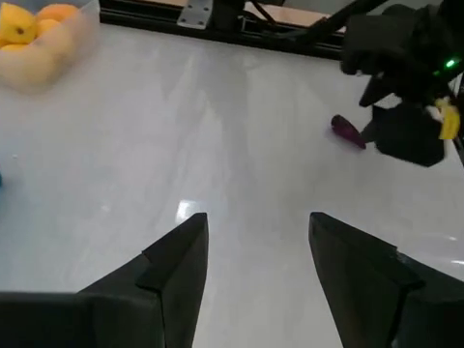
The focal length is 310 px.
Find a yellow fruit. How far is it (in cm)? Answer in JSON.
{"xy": [17, 28], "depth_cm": 40.4}
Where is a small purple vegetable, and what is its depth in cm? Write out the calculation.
Location: (344, 130)
Endpoints: (332, 117), (363, 148)
Apparent span = sqrt((363 - 332)**2 + (148 - 117)**2) = 44 px
Real span ~ 5.8 cm
Distance = focal length * real span / apparent span = 310 * 5.8 / 44 = 40.9 cm
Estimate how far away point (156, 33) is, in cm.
55.5
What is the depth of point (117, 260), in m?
0.297
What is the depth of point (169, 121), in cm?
42.0
